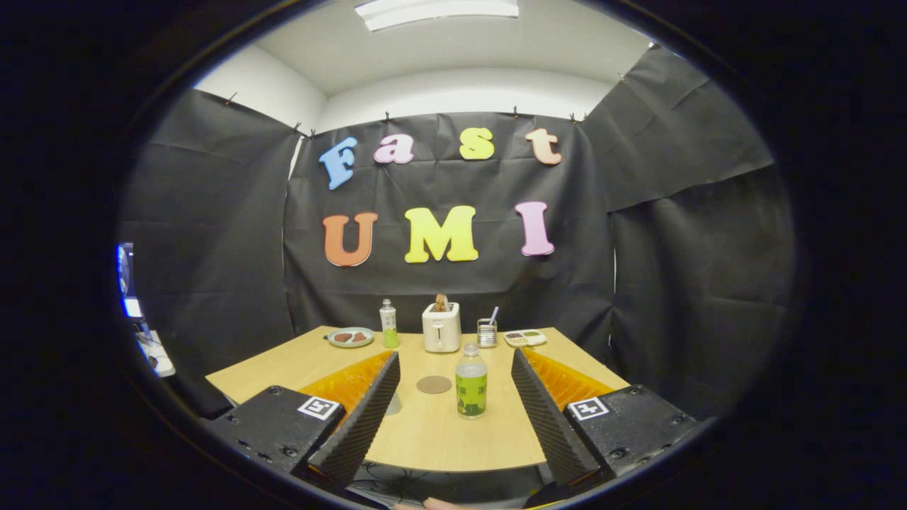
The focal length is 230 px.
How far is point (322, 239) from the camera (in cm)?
107.6
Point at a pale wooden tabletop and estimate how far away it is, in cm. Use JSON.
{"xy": [283, 365], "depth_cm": 47.0}
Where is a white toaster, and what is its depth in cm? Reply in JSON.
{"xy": [441, 327], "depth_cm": 72.9}
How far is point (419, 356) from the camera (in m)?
0.703
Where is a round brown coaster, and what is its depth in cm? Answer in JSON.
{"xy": [434, 384], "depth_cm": 50.3}
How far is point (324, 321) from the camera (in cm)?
103.5
